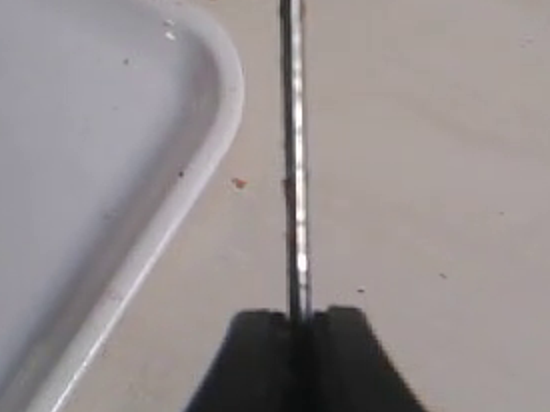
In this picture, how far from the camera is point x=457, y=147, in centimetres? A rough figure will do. About 26 cm
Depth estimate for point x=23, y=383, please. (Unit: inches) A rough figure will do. About 10 in
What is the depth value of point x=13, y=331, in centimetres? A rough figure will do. About 25 cm
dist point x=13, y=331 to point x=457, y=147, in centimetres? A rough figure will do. About 12 cm
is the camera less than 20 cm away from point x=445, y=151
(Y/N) N
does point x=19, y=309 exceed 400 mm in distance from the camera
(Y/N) N
